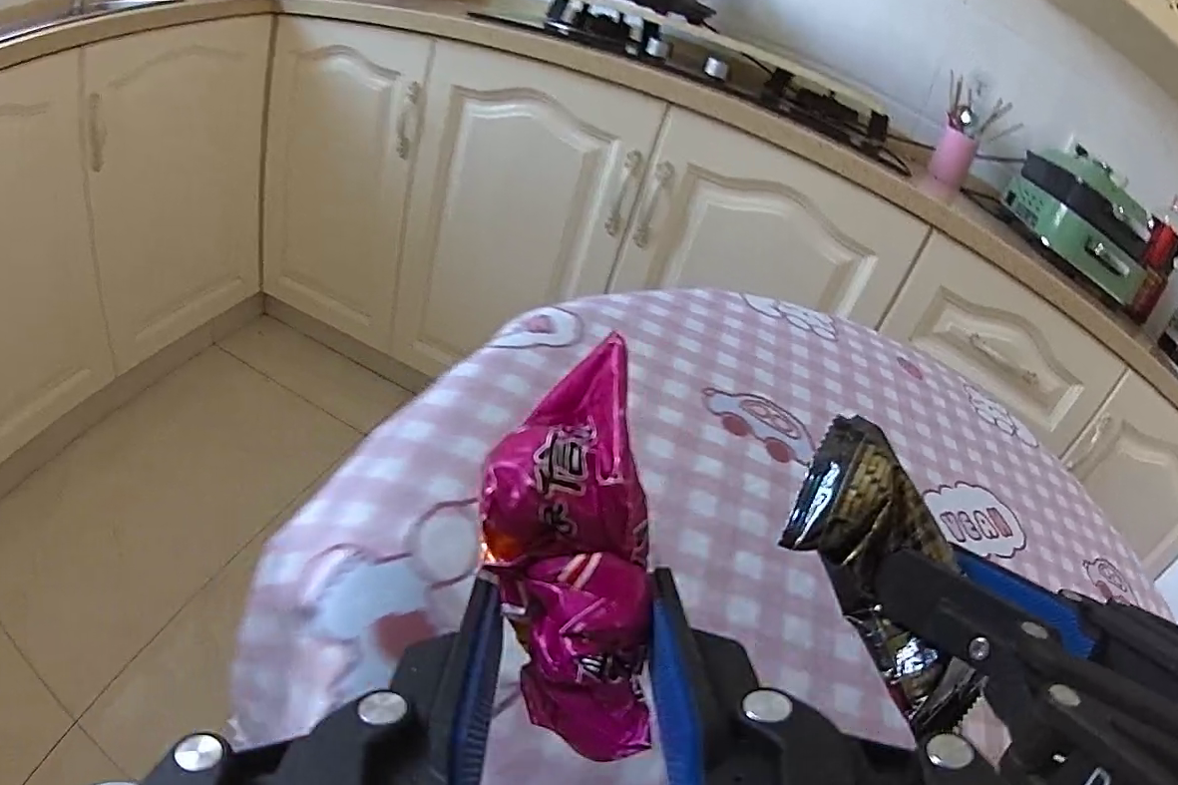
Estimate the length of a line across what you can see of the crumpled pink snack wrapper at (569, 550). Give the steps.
Actual span ≈ 3.2 cm
Edges: (481, 554), (648, 547)
Span in pixels = √((648 - 481)² + (554 - 547)²) = 167 px
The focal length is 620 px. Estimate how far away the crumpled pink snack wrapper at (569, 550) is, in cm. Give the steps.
Distance = focal length × actual span / span in pixels = 620 × 3.2 / 167 = 11.9 cm
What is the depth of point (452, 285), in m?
1.10
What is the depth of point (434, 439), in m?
0.24
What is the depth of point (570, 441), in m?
0.12
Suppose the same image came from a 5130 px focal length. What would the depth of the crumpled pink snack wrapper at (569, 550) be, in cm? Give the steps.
Distance = focal length × actual span / span in pixels = 5130 × 3.2 / 167 = 98.3 cm
